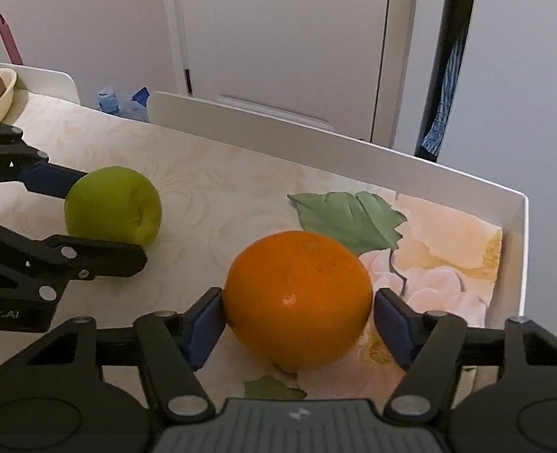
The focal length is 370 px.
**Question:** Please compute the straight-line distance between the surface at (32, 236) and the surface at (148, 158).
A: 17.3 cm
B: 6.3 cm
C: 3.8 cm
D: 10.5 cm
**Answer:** D

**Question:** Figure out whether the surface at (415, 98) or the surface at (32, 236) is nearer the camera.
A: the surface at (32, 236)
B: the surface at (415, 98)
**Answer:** A

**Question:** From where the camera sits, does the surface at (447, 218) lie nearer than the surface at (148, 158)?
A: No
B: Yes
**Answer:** B

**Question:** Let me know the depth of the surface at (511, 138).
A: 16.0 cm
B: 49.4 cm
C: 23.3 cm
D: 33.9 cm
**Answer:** C

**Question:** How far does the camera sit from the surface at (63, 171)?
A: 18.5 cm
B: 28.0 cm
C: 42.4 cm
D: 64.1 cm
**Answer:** A

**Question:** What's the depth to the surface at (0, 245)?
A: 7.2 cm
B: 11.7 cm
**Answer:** B

